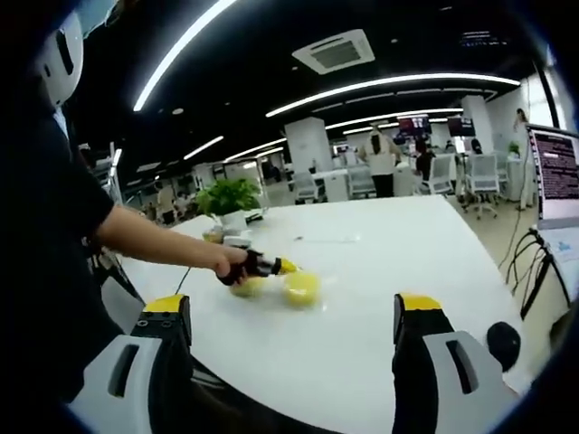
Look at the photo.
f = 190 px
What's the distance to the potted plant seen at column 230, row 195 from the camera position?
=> 97.6 centimeters
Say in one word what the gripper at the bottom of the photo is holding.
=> Nothing
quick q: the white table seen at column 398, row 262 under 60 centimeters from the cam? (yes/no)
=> Yes
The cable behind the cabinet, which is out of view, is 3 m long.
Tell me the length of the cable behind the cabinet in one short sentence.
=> The cable behind the cabinet is 3 m long.
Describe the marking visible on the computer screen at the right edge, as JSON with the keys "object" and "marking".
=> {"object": "computer screen", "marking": "lines of light text on a dark background"}
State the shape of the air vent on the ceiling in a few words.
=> Roughly square, with four sides
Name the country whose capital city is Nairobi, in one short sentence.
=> Nairobi is the capital of Kenya.
